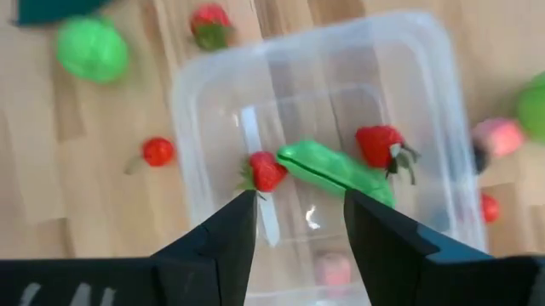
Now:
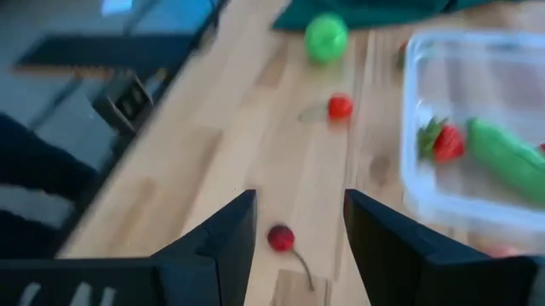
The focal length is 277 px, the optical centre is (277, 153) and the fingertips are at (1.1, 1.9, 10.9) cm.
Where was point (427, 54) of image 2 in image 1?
[207, 78]
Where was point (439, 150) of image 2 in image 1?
[260, 186]
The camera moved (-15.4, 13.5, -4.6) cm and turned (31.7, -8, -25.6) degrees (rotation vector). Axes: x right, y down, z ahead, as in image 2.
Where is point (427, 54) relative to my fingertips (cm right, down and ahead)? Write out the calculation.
In image 1: (207, 78)
Lens distortion: small
Corrected for the turn = (207, 78) rotated by (-31.7, 8, 25.6) degrees = (251, 216)
Shift in x = 251 - 427 = -176 px
Pixels from centre = 251 - 277 = -26 px
Depth = (focal length * move right - pixels from centre * move ahead) / shift = (277 * (-15.4) - (-26) * (-4.6)) / (-176) = (-4265.8 - 119.6) / (-176) = -4385.4 / (-176) = 24.9 cm
Right of the camera: about 13.6 cm
Down from the camera: about -9.0 cm
Offset = (right, down, depth) - fingertips = (13.6, -9.0, 24.9) - (1.1, 1.9, 10.9) = (12.5, -10.9, 14.0) cm
Is that point where the fingertips would close? no
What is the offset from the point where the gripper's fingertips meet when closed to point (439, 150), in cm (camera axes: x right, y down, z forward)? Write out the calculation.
In image 1: (260, 186)
Lens distortion: small
Corrected for the turn = (260, 186) rotated by (-31.7, 8, 25.6) degrees = (243, 361)
Shift in y = 361 - 150 = 211 px
Pixels from centre = 361 - 153 = 208 px
Depth = (focal length * move down - pixels from centre * move ahead) / shift = (277 * 13.5 - 208 * (-4.6)) / 211 = (3739.5 - (-956.8)) / 211 = 4696.3 / 211 = 22.3 cm
Right of the camera: about 13.2 cm
Down from the camera: about -0.2 cm
Offset = (right, down, depth) - fingertips = (13.2, -0.2, 22.3) - (1.1, 1.9, 10.9) = (12.1, -2.1, 11.4) cm
Is that point where the fingertips would close? no
